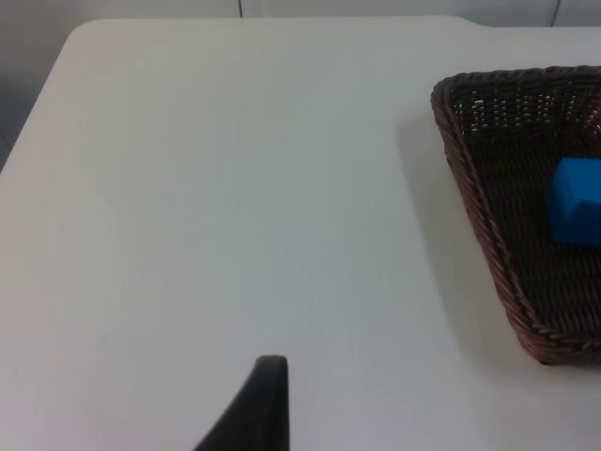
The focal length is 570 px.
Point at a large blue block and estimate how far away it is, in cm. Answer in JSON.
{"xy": [575, 201], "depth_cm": 44.8}
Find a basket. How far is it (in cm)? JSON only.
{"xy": [487, 236], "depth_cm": 42.1}
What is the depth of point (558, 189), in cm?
47.5
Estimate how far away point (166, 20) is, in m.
0.748
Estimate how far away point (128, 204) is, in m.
0.541
